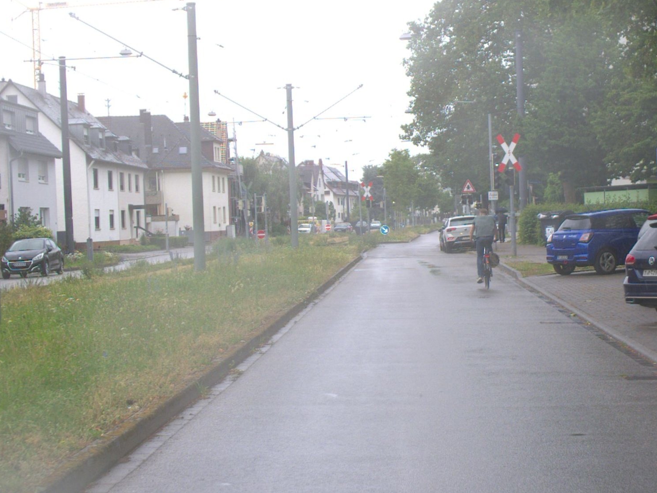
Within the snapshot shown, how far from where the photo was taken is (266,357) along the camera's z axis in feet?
57.2

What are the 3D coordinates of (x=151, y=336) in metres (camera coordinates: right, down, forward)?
(-1.88, 0.94, 16.12)

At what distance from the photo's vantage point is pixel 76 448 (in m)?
9.51

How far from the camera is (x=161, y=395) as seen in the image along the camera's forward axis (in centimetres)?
1208

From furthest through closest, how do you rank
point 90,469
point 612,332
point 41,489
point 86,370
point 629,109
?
1. point 629,109
2. point 612,332
3. point 86,370
4. point 90,469
5. point 41,489

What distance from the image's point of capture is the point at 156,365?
13881mm

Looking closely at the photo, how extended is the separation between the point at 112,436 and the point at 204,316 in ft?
33.3

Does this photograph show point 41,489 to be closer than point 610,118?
Yes

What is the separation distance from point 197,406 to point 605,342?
7724 mm

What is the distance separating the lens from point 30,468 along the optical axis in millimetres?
8607

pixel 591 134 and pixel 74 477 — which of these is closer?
pixel 74 477

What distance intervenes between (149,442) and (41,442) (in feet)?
4.57

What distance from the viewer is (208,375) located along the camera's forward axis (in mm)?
14218

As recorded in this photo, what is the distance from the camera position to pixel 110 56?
38406mm

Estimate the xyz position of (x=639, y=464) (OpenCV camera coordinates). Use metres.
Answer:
(1.98, 1.38, 9.69)

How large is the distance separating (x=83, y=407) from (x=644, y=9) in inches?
918

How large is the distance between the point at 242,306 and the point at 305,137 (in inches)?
1645

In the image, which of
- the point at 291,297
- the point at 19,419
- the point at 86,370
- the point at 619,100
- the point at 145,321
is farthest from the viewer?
the point at 619,100

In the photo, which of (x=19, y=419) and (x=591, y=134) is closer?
(x=19, y=419)

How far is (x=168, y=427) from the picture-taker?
1143cm

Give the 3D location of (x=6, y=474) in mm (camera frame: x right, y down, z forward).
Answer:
(-1778, 1248, 8414)

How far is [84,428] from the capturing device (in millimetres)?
10015

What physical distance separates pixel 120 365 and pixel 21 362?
1.18 m
